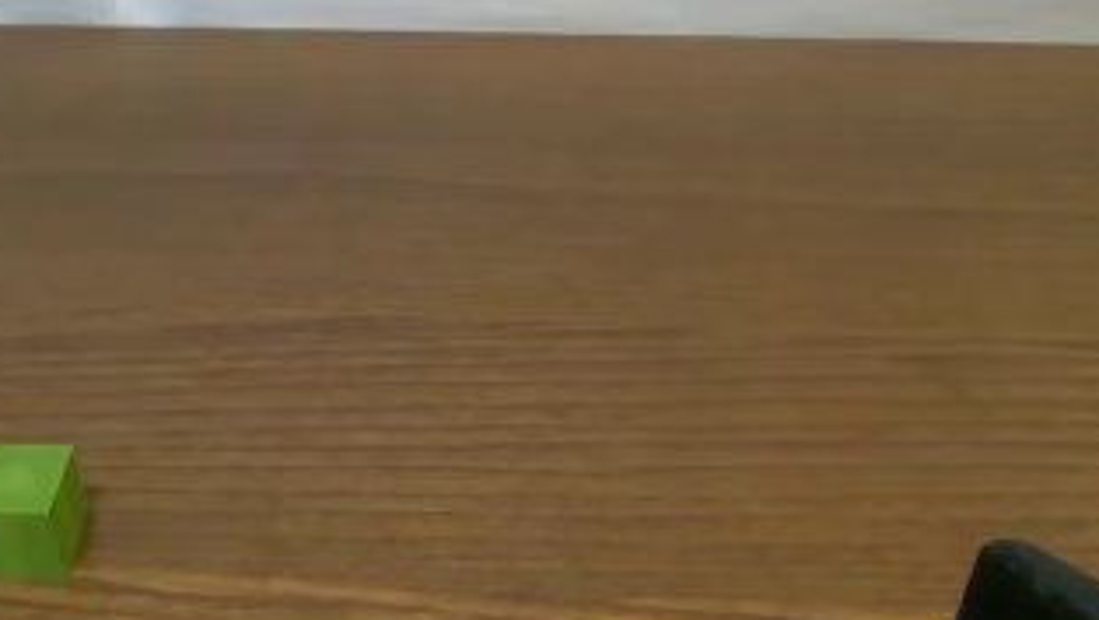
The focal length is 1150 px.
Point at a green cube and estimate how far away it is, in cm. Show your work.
Position in the image: (19, 509)
Edges: (21, 446), (21, 576)
Size in the image = 576 - 446 = 130 px
Physical size ≈ 3.5 cm
Depth = focal length × physical size / size in the image = 1150 × 3.5 / 130 = 31.0 cm
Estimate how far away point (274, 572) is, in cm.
31.8
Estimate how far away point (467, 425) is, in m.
0.365
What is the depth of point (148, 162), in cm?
51.9
